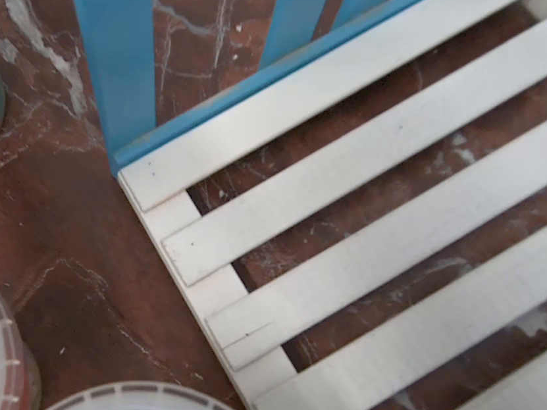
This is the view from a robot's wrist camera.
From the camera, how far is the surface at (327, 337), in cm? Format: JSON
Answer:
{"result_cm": 17.2}
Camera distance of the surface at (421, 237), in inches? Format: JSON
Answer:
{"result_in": 7.1}
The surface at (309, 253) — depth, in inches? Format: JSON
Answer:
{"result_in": 7.5}
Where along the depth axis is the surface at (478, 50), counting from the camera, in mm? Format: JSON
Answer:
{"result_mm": 233}
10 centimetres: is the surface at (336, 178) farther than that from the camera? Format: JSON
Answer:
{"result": true}
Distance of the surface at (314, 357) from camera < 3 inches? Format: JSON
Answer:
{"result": false}
